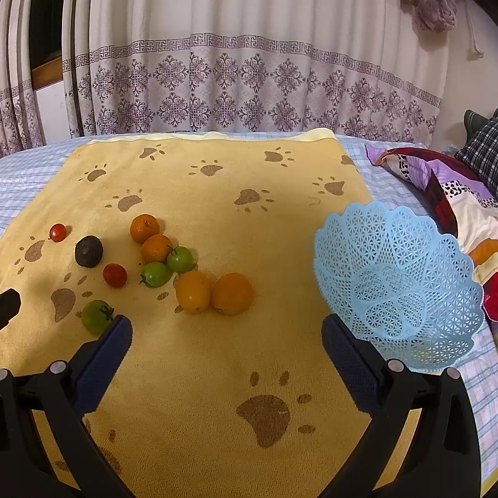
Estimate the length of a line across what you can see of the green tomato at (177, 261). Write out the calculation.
Real size ≈ 3.0 cm
Opposite edges: (168, 266), (192, 254)
Size in the image = √((192 - 168)² + (266 - 254)²) = 27 px
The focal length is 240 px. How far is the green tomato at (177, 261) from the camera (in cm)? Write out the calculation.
Depth = focal length × real size / size in the image = 240 × 3.0 / 27 = 26.7 cm
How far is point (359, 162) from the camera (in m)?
0.45
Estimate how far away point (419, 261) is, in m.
0.22
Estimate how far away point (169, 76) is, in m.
0.68
